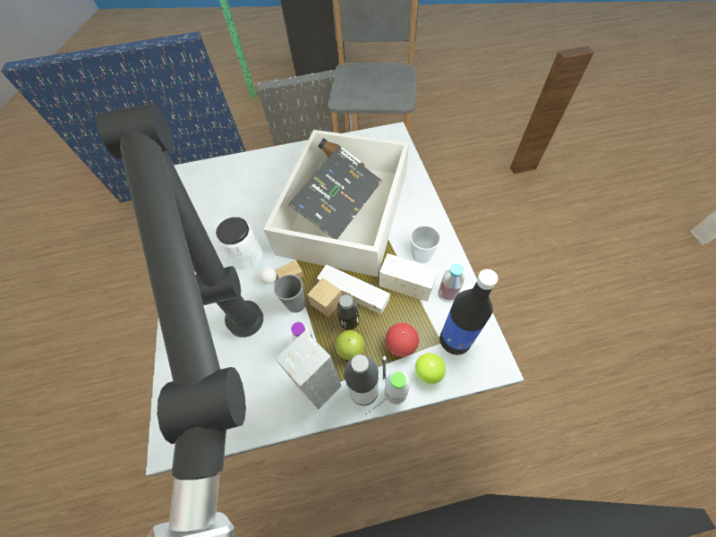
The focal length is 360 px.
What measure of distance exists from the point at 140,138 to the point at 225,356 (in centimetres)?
53.7

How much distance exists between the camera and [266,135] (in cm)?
241.4

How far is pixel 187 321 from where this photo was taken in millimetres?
423

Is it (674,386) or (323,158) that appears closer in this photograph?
(323,158)

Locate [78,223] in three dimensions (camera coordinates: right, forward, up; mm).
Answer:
(-1637, 2082, 265)

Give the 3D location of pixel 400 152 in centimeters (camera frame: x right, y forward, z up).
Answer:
(12.9, 107.7, 35.1)

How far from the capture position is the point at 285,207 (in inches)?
38.93

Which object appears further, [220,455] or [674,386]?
[674,386]

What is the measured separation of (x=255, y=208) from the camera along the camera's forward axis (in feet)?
3.644

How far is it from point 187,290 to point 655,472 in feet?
5.654

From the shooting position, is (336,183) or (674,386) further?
(674,386)

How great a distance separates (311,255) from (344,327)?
0.217 metres

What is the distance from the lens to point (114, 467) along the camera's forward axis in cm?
140.1

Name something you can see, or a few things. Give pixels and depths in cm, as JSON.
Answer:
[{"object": "cup", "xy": [289, 290], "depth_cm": 90.7}, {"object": "bottle", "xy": [451, 283], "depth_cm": 83.2}]

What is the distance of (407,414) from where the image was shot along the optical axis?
1450 mm

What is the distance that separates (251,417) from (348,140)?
0.810 m

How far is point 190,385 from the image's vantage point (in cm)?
39.7

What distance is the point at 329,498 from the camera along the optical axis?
1.312m
